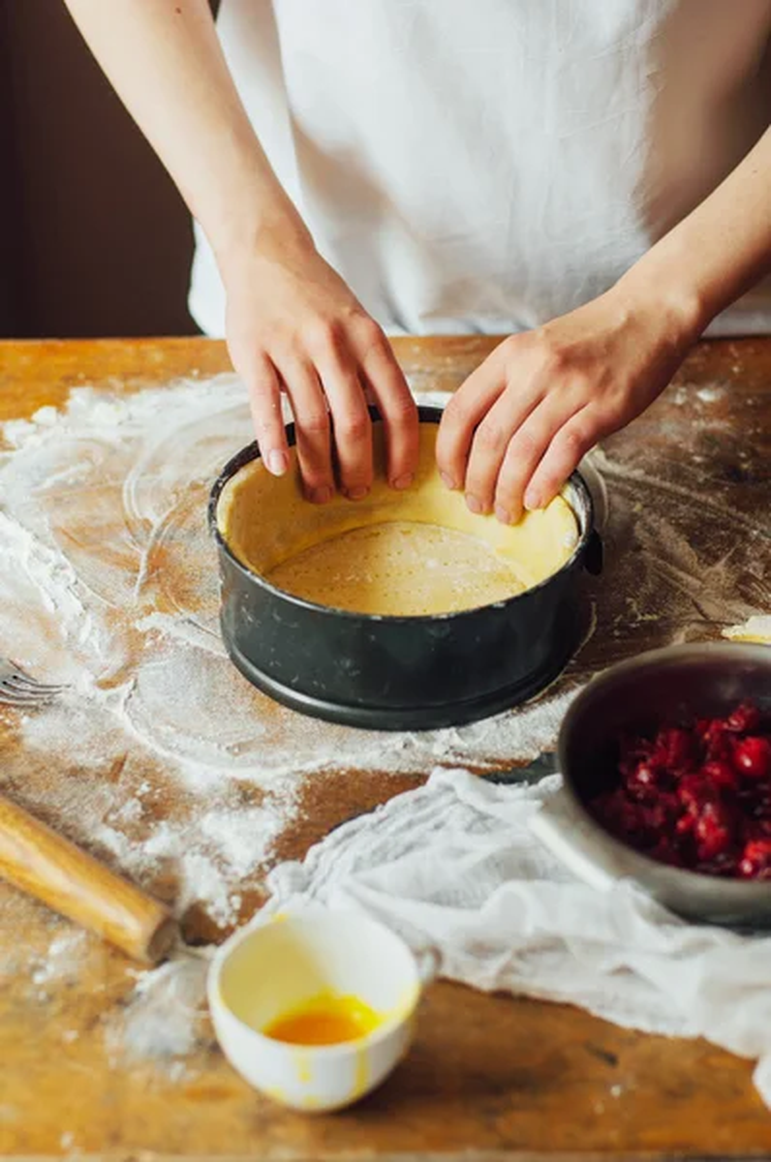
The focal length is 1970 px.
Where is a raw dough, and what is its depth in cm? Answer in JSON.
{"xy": [388, 541], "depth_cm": 108.0}
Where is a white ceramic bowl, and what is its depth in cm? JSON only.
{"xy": [307, 975], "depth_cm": 80.3}
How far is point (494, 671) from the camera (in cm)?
95.7
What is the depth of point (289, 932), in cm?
80.3
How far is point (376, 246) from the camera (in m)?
1.218
